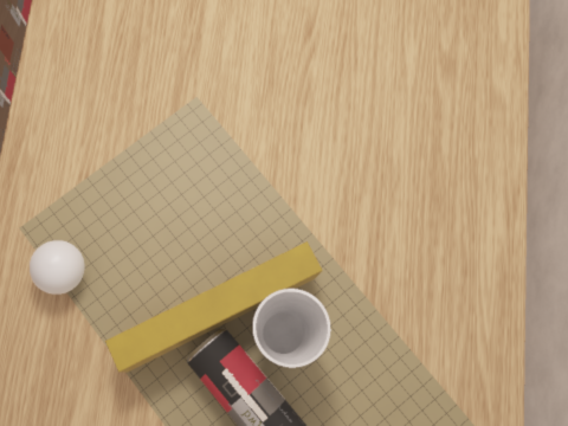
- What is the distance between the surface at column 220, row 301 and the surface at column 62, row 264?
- 0.167 m
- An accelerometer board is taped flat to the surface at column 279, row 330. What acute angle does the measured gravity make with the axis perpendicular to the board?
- 0°
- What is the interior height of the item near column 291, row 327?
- 0.102 m
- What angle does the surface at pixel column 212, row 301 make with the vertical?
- 90°
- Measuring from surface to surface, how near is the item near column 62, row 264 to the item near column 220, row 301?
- 0.070 m
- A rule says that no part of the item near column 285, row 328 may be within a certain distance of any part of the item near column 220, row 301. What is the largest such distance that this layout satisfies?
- 0.005 m
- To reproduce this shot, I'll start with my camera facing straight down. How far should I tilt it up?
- 14°
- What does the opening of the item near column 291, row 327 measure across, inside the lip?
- 0.066 m
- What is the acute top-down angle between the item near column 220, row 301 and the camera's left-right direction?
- 27°
